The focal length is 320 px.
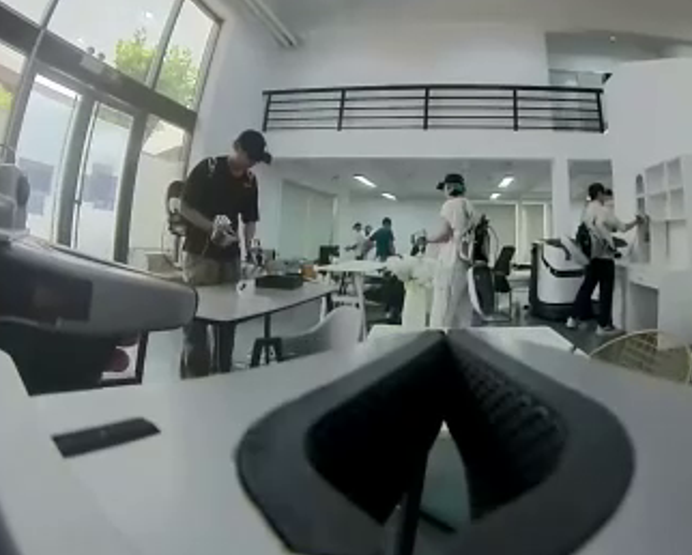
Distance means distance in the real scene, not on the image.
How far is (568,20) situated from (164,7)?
6.44 m

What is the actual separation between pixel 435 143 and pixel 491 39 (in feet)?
7.04

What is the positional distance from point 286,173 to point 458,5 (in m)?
4.69

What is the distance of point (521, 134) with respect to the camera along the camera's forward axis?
12.793 ft

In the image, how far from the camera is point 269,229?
251.02 inches

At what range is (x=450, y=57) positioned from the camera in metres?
4.26

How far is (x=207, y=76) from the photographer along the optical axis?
14.599ft

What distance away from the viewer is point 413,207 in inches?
297.21

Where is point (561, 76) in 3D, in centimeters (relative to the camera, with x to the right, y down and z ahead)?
(423.6, -390.4, 464.2)

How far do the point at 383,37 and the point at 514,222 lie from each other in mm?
5730

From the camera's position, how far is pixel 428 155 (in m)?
4.48

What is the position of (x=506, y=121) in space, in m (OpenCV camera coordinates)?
(2.385, -2.314, 4.104)

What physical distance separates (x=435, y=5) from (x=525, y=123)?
9.052 ft

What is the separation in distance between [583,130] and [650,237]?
2.18m

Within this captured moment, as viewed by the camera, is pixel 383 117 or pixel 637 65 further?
pixel 383 117

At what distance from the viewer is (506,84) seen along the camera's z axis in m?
3.96

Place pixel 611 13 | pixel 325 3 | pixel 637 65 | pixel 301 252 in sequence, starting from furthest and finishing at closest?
pixel 301 252, pixel 325 3, pixel 611 13, pixel 637 65

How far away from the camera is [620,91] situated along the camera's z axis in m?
2.79

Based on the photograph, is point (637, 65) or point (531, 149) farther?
point (531, 149)

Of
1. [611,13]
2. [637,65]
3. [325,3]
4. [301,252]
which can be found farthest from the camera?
[301,252]

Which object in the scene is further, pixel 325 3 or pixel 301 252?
pixel 301 252

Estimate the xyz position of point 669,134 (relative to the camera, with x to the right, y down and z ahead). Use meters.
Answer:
(3.271, -1.269, 2.021)

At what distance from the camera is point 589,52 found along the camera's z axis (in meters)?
4.03
